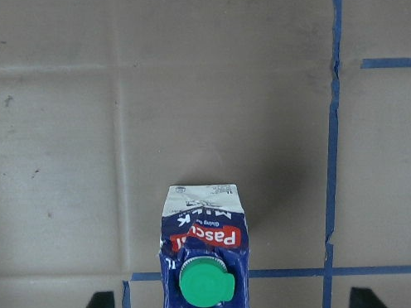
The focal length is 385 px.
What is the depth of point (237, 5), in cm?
39.5
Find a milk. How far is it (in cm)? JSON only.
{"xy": [204, 285], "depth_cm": 24.5}
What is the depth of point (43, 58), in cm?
40.5
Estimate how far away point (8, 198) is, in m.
0.431
